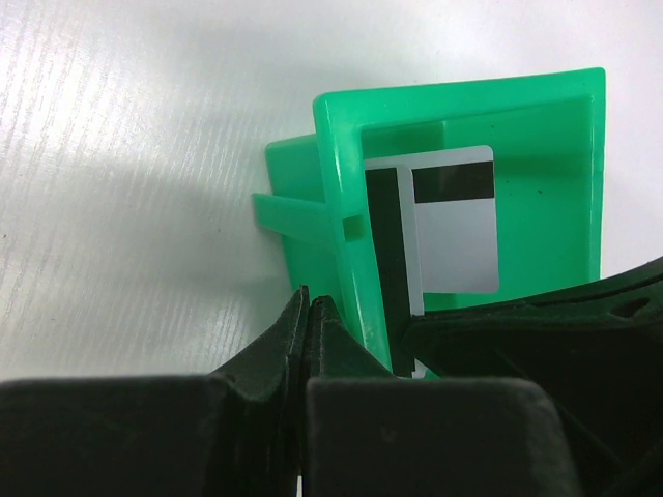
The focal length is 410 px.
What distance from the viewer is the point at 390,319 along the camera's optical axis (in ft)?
0.508

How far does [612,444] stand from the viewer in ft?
0.376

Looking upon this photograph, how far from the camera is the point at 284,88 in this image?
17.3 centimetres

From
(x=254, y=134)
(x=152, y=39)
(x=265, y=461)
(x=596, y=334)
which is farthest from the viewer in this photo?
(x=254, y=134)

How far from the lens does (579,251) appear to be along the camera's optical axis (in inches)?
7.16

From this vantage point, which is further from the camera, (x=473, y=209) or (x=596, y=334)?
(x=473, y=209)

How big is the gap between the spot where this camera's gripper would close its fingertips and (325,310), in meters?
0.026

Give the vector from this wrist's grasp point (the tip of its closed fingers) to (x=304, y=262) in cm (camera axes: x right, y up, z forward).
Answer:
(-0.6, 1.5, 1.6)

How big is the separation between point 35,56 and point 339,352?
13.8cm

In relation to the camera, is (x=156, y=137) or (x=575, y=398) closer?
(x=575, y=398)

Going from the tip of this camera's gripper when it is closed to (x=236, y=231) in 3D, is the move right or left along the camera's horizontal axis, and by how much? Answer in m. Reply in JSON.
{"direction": "left", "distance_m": 0.035}

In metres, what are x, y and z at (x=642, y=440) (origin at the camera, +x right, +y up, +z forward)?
(0.084, -0.051, 0.109)

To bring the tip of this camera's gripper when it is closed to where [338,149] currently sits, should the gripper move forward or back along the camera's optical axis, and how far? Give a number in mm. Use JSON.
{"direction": "back", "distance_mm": 43}

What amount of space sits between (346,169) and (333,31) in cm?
10.5

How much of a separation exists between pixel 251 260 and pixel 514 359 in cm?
11.1

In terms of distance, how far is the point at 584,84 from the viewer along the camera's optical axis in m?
0.149

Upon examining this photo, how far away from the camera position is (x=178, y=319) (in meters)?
0.168

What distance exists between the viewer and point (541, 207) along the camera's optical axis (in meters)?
0.186

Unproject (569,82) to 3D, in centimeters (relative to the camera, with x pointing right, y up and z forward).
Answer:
(8.4, 6.1, 14.4)

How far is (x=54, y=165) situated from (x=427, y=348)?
15.0 cm

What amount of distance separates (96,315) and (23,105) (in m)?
0.076

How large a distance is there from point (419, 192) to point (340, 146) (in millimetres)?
56

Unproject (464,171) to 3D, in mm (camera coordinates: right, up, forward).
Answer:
(49, 31, 153)

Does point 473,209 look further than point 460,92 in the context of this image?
Yes

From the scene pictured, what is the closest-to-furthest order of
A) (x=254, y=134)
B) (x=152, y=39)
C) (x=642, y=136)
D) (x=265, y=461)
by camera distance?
(x=265, y=461) → (x=152, y=39) → (x=254, y=134) → (x=642, y=136)

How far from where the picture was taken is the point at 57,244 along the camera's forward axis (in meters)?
0.143

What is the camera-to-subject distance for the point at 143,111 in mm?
149
